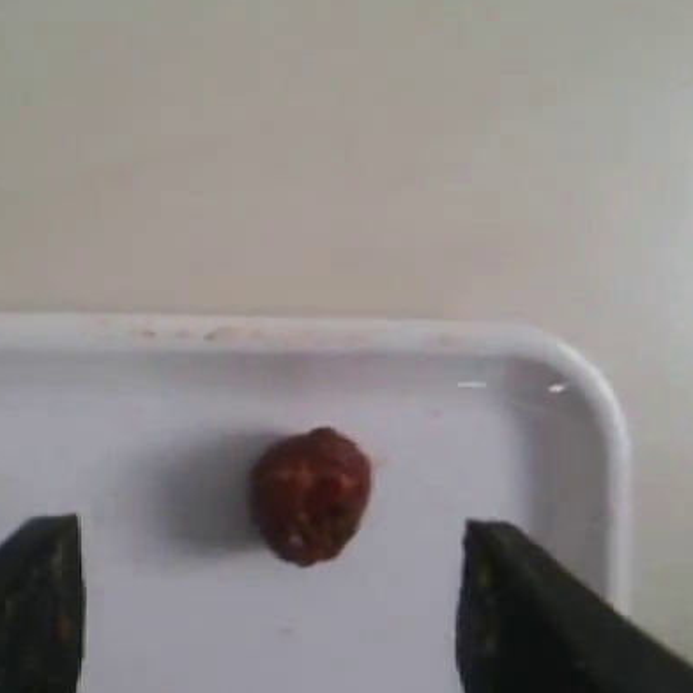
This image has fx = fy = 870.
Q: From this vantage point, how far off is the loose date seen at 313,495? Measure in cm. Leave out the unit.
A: 16.3
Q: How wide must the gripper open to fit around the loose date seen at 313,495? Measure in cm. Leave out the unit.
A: 2.6
